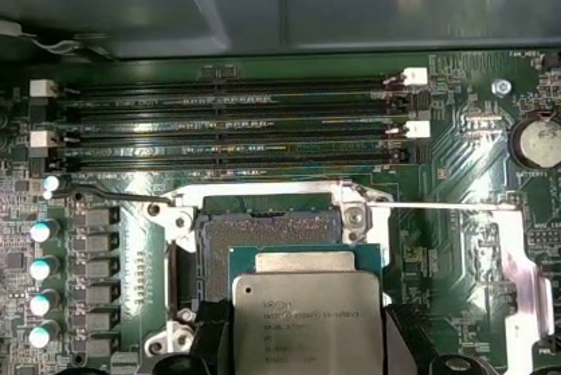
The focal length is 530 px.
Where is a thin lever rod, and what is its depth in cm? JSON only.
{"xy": [122, 196], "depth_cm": 21.8}
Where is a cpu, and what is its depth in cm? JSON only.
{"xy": [309, 334], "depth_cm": 14.7}
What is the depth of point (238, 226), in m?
0.216
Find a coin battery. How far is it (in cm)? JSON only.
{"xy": [541, 141], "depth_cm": 21.4}
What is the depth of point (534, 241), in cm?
21.6
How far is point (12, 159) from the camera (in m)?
0.222
